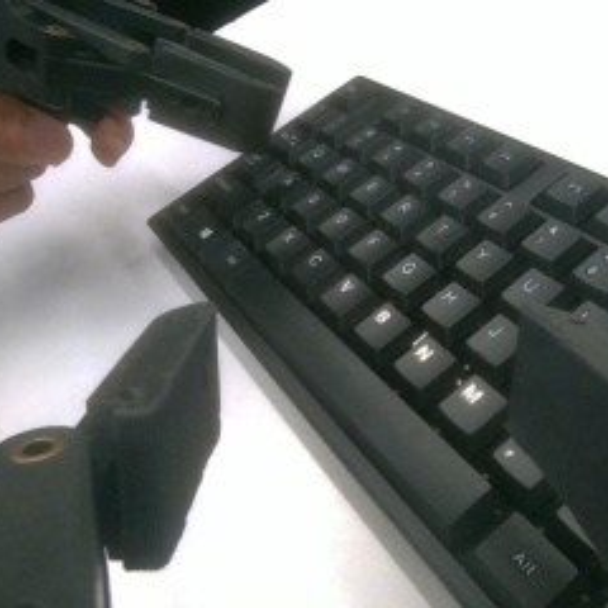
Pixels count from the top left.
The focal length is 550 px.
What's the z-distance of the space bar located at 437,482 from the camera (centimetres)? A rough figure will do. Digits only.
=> 14
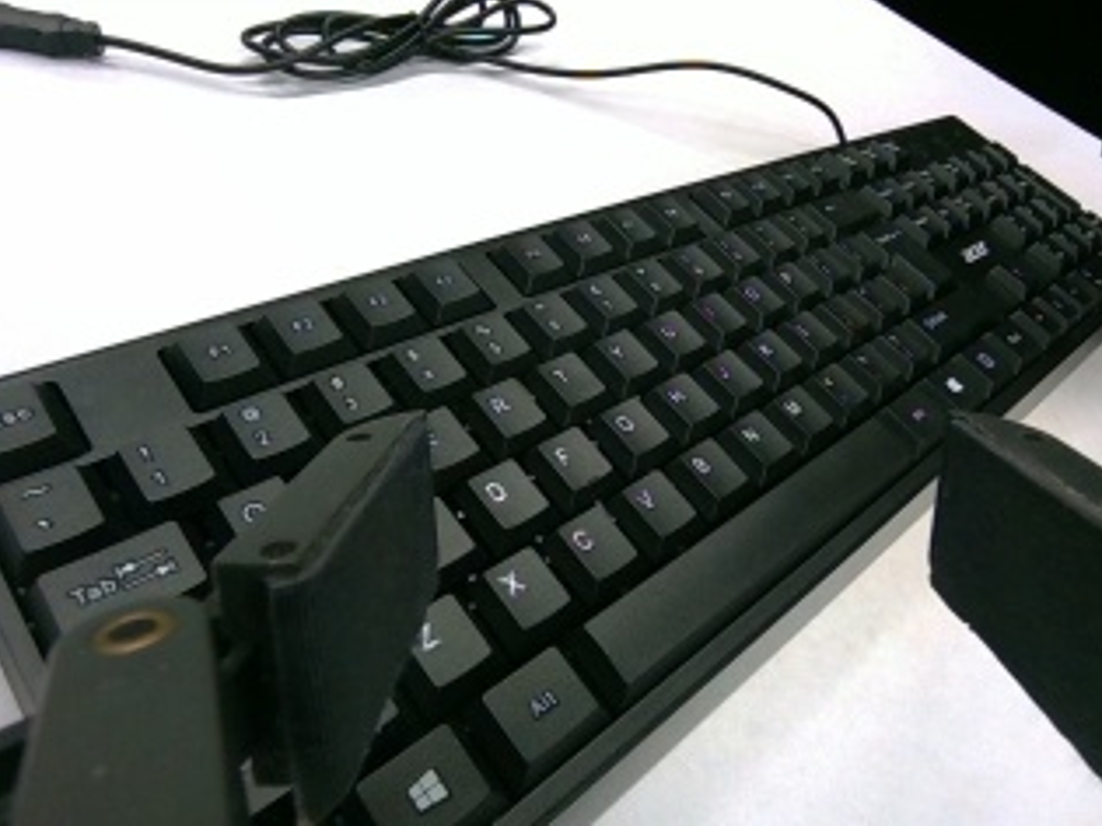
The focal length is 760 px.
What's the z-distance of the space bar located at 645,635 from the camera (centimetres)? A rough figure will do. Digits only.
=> 15
